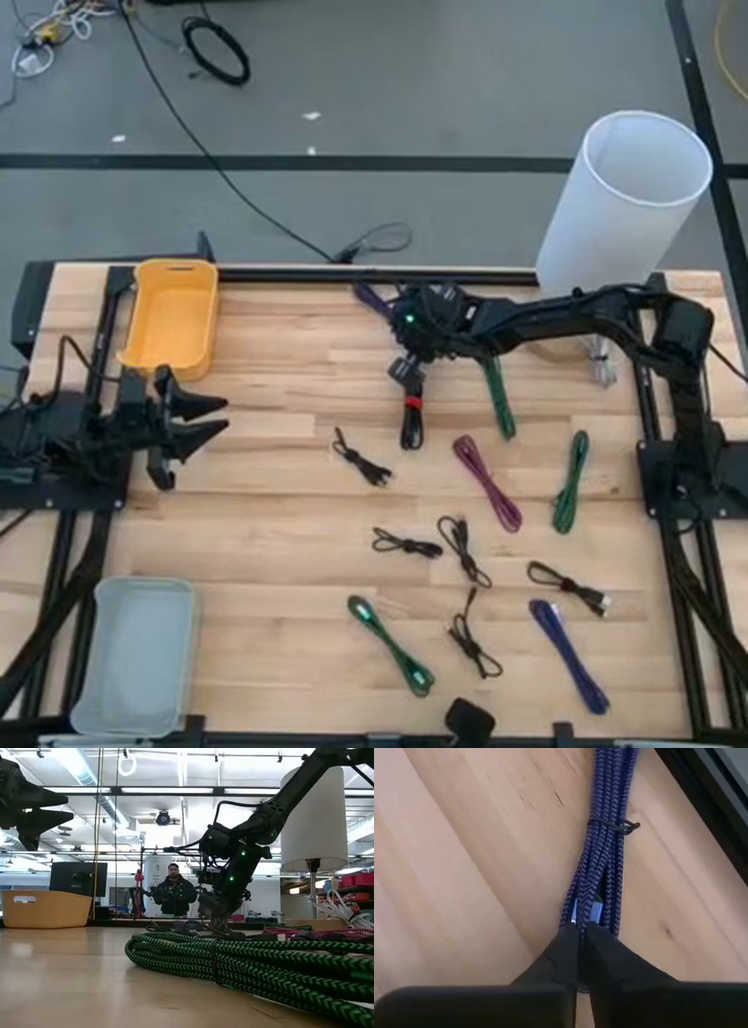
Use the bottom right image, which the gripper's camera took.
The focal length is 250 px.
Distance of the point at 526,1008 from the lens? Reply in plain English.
Measured from the camera, the point at 526,1008 is 3.5 centimetres away.
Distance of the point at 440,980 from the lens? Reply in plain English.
Measured from the camera, the point at 440,980 is 9.9 centimetres away.
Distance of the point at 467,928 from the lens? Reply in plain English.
Measured from the camera, the point at 467,928 is 10.6 centimetres away.
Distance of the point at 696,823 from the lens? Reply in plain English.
Measured from the camera, the point at 696,823 is 15.3 centimetres away.
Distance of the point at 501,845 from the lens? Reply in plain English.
Measured from the camera, the point at 501,845 is 11.8 centimetres away.
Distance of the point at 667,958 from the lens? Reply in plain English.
Measured from the camera, the point at 667,958 is 12.7 centimetres away.
